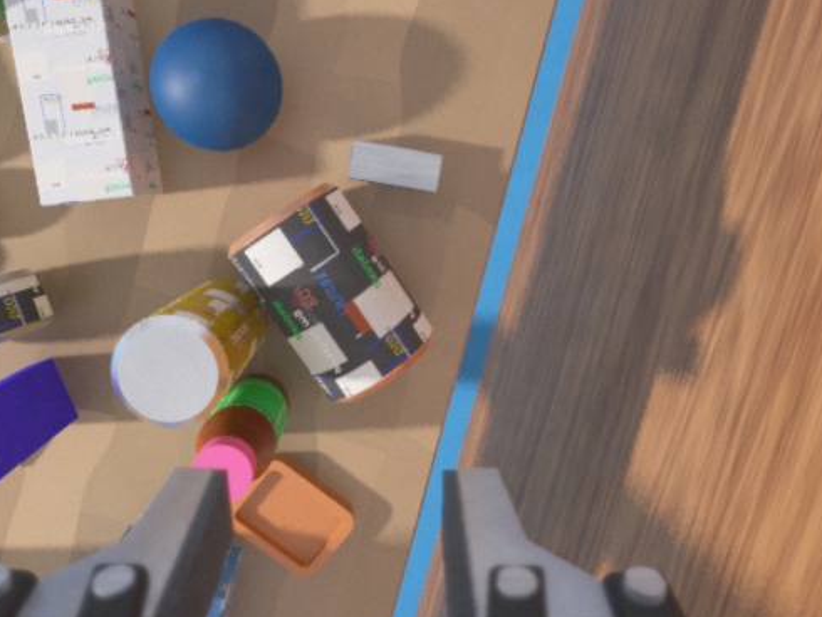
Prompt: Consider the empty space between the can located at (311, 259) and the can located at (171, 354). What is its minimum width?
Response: 0.6 centimeters

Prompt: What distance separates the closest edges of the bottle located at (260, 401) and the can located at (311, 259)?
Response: 2.9 centimeters

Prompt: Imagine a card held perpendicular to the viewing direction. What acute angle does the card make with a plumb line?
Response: 79 degrees

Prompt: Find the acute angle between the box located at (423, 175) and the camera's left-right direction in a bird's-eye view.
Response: 10 degrees

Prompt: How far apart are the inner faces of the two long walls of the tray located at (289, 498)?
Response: 4.3 centimeters

